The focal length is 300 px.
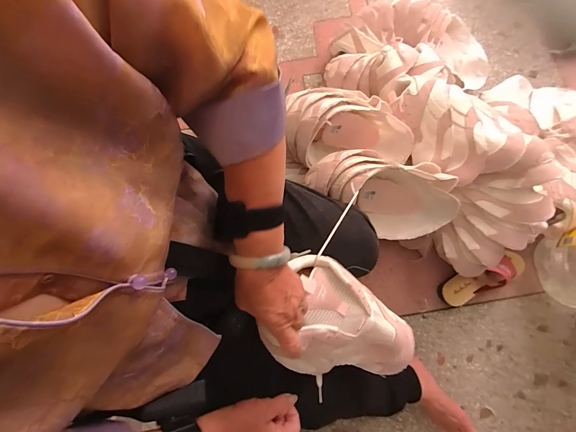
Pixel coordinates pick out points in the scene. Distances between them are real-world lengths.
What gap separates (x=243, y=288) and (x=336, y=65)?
68.2 centimetres

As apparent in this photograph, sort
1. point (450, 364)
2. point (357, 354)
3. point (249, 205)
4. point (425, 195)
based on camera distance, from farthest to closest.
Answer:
point (450, 364)
point (425, 195)
point (357, 354)
point (249, 205)

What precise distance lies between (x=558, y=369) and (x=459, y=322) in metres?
0.252

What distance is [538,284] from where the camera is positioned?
81.1cm

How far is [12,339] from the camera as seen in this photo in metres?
0.147

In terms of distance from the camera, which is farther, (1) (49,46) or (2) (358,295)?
(2) (358,295)

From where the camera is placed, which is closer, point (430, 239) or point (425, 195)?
point (425, 195)

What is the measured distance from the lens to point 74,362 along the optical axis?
20.6 centimetres

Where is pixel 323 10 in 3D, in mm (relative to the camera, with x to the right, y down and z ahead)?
(112, -640, 950)

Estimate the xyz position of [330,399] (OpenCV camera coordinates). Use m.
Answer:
(0.066, 0.283, 0.470)

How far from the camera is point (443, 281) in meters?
0.782

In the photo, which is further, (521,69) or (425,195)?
(521,69)

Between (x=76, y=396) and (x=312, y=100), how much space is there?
1.838 feet

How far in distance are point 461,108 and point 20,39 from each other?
666 mm

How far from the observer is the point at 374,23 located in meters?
0.799

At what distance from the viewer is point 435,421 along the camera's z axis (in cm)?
72.6

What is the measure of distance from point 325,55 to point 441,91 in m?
0.433

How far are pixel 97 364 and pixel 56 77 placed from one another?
188 millimetres

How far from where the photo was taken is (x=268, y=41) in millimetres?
254

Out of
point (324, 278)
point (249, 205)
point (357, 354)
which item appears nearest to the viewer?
point (249, 205)

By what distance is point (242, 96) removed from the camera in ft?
0.816

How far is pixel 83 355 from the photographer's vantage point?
0.685ft

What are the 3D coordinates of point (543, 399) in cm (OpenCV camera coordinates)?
(62.2, 44.8, 74.2)
